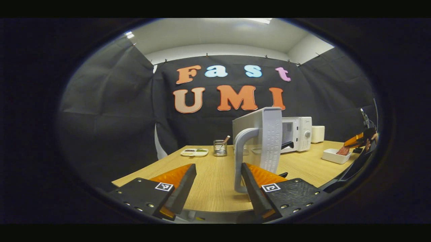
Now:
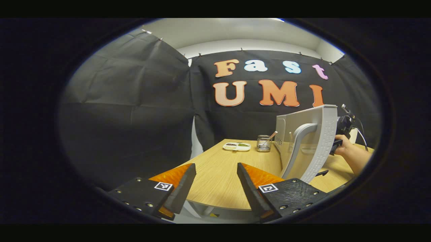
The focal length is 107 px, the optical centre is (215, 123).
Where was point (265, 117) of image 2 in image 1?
[223, 122]
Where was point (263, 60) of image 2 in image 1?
[225, 65]
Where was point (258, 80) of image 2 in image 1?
[216, 85]
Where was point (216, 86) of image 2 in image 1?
[176, 93]
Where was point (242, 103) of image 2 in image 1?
[201, 110]
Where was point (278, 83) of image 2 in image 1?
[236, 88]
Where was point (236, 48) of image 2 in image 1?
[201, 54]
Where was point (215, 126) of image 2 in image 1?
[177, 133]
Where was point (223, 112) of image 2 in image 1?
[183, 119]
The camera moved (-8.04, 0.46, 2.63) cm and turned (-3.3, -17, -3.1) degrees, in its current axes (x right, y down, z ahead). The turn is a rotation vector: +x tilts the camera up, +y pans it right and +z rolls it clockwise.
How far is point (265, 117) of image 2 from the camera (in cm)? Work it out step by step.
Match in image 1: (223, 122)
Lens distortion: small
Corrected for the turn = (223, 122) rotated by (3.3, 17, 3.1) degrees = (257, 117)
Shift in x = 257 − 265 = -8 px, too small to triangulate
Depth ≈ 91.8 cm
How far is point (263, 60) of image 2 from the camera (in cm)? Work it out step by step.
Match in image 1: (225, 65)
Lens distortion: too large to triangulate
Depth ≈ 88.7 cm
